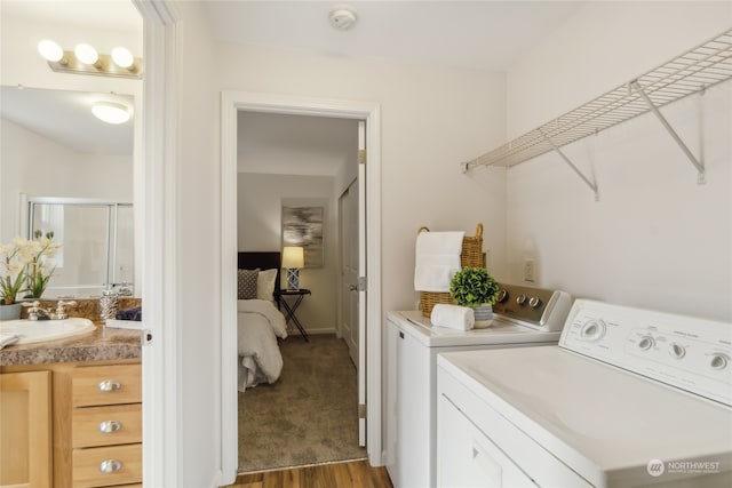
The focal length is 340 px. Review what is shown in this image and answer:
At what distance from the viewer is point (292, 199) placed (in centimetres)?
493

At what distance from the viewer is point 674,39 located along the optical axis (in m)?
1.19

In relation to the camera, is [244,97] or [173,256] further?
[244,97]

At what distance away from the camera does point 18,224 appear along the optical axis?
173 centimetres

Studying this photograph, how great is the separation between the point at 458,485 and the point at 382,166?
153 cm

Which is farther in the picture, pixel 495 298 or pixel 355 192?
pixel 355 192

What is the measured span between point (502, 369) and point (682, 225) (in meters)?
0.80

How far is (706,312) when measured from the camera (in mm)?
1084

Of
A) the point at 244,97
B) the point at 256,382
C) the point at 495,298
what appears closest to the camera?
the point at 495,298

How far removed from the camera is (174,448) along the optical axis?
3.94 ft

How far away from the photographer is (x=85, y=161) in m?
1.83

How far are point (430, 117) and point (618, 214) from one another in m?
1.12

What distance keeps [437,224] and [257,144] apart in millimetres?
2633

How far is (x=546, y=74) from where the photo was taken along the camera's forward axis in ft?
5.93

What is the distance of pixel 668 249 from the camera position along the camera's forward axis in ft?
3.95

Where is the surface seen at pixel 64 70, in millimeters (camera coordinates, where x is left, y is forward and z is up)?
(1533, 1723, 884)

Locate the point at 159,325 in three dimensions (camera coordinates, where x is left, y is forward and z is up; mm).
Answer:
(713, 1169, -280)

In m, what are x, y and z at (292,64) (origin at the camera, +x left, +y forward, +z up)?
(0.41, 1.89, 1.00)

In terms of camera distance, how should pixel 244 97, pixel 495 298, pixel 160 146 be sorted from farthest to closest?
pixel 244 97, pixel 495 298, pixel 160 146

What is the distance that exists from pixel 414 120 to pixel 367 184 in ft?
1.59

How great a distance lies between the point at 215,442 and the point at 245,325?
56.3 inches

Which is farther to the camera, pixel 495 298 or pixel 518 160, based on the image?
pixel 518 160

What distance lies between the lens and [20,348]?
125 centimetres
